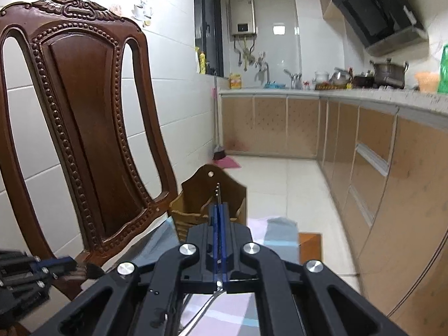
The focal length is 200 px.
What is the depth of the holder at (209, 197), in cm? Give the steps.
Physical size: about 15.6 cm
Opposite edges: (168, 208), (246, 188)
Size in pixels = sqrt((246 - 168)^2 + (208 - 188)^2) = 81 px
Distance = focal length * physical size / size in pixels = 200 * 15.6 / 81 = 38.5 cm
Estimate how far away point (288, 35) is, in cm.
220.5
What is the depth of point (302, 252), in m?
0.390
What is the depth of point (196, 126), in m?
1.707
